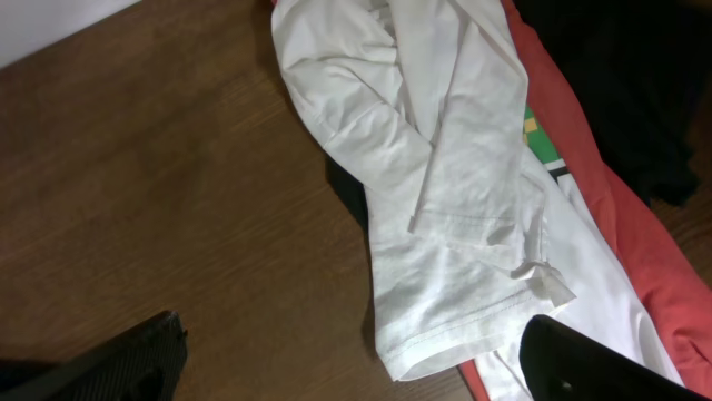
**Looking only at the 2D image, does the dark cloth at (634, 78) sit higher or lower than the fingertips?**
Higher.

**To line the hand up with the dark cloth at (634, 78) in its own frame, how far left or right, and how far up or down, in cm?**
Right: 23.3 centimeters, then up: 3.9 centimeters.

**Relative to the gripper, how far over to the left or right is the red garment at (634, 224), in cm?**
Right: 21.7 centimeters.

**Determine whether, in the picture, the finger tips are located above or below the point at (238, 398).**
Above.

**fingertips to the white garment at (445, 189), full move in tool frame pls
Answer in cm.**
Right: 6.7 centimeters, then down: 3.3 centimeters, then forward: 17.2 centimeters.

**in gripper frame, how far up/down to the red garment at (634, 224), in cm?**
Down: 6.1 centimeters.

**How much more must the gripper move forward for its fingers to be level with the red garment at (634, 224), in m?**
0.173 meters.

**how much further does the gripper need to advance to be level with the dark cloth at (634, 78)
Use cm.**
24.2 centimeters.

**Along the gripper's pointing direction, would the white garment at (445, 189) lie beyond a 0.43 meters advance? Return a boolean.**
False

